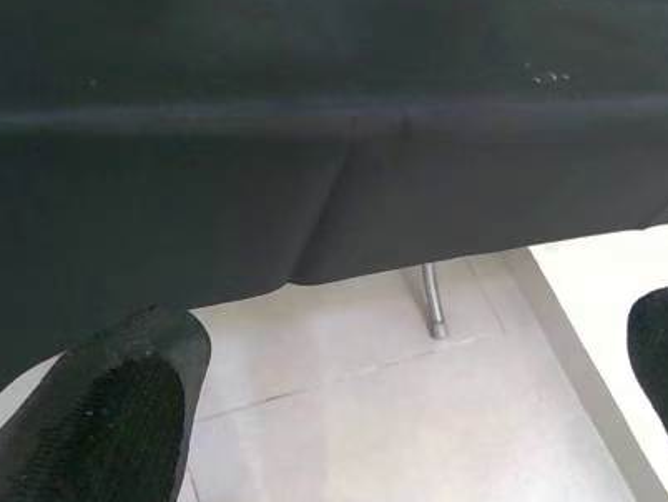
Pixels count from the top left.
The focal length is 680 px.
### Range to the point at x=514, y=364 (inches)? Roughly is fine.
I'd estimate 41 inches.

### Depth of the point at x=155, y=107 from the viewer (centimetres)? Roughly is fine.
24 centimetres.

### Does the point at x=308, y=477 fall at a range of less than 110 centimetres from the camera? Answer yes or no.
Yes.

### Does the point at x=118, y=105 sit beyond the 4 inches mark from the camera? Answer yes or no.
Yes.

